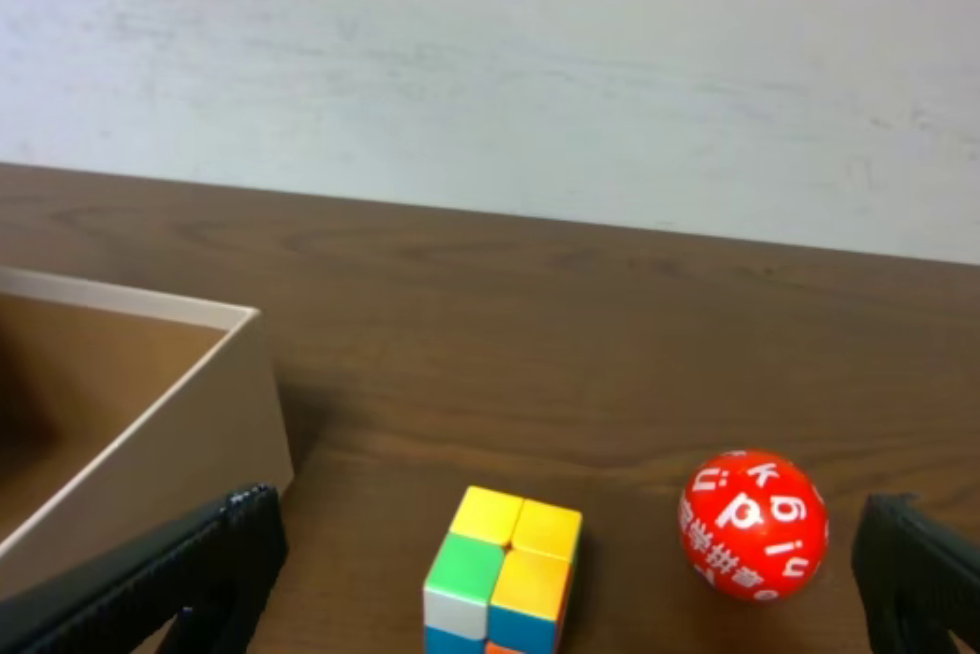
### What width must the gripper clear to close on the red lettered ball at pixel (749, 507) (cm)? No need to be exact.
6

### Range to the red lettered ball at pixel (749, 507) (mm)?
244

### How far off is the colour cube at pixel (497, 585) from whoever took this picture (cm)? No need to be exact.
21

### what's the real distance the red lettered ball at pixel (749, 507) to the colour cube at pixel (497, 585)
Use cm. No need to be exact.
11

